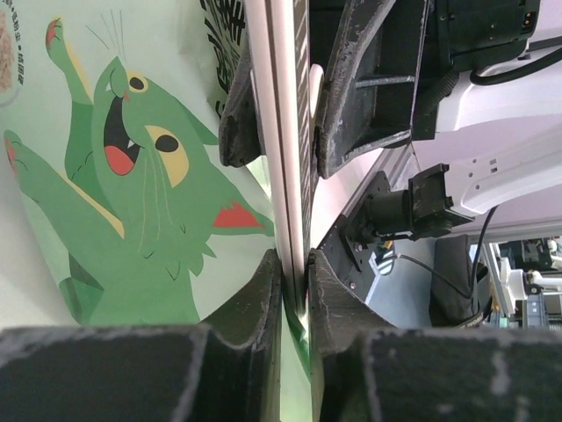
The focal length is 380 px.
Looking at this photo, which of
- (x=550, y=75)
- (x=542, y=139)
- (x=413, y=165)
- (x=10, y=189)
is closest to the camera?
(x=10, y=189)

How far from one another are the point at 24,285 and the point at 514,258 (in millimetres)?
1536

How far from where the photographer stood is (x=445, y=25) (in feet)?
0.695

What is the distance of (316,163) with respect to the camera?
0.369ft

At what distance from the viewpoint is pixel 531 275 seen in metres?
1.309

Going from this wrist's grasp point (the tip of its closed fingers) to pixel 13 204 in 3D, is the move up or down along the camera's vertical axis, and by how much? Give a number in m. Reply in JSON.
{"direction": "up", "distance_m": 0.022}

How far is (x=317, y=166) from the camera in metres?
0.112

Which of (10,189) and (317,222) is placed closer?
(10,189)

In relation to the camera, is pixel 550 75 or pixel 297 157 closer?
pixel 297 157

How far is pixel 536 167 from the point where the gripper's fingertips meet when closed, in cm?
35.0

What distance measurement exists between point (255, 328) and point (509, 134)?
804 millimetres

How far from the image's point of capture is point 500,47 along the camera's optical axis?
0.223m

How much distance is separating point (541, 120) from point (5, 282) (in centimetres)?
81.4

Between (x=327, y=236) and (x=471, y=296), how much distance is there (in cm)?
38.3

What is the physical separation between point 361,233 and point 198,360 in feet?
1.743

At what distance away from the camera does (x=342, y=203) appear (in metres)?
0.532

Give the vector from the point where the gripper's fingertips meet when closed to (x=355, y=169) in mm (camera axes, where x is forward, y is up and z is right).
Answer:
(434, 83, 110)

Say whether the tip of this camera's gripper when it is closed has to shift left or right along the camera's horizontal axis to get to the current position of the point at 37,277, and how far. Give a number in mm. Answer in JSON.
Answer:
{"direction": "left", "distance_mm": 150}

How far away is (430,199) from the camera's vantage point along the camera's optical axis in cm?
48.6

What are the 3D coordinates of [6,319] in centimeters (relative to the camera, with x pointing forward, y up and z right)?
(21.4, -6.0, -15.1)

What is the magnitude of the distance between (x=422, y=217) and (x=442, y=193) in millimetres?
41

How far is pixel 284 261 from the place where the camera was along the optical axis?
112 mm

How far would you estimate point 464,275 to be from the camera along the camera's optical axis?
2.356 feet

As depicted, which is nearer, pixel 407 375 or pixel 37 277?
pixel 407 375

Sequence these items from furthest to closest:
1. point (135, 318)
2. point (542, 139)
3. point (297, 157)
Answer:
point (542, 139) → point (135, 318) → point (297, 157)

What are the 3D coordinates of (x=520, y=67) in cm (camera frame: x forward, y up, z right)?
(25.3, 10.0, 16.7)

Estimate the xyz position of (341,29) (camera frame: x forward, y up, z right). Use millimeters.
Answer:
(121, 59, 20)
